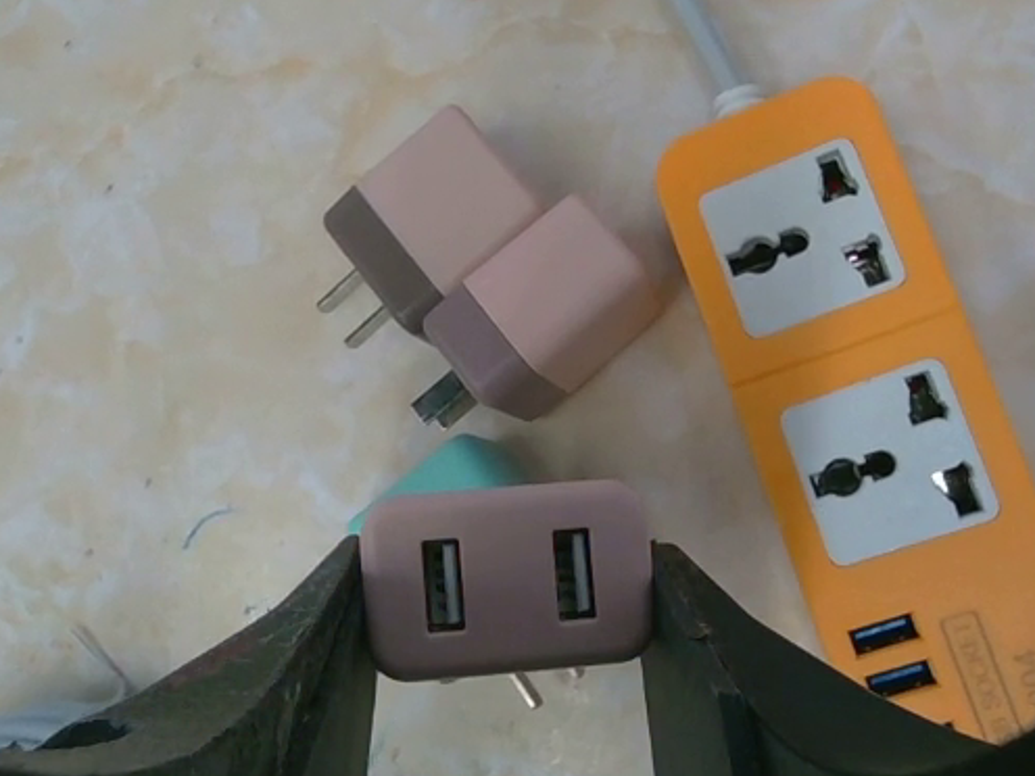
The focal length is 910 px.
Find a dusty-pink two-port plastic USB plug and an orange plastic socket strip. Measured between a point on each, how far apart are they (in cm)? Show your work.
Dusty-pink two-port plastic USB plug: at (506, 631), depth ≈ 12.2 cm
Orange plastic socket strip: at (862, 414), depth ≈ 18.2 cm
Offset in the image plane ≈ 7.5 cm
Depth offset = 18.2 - 12.2 = 6.0 cm
Distance = √(offset in the image plane² + depth offset²) = √(7.5² + 6.0²) = 9.6 cm
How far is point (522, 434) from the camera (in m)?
0.232
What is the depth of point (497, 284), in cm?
19.4
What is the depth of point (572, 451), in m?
0.229
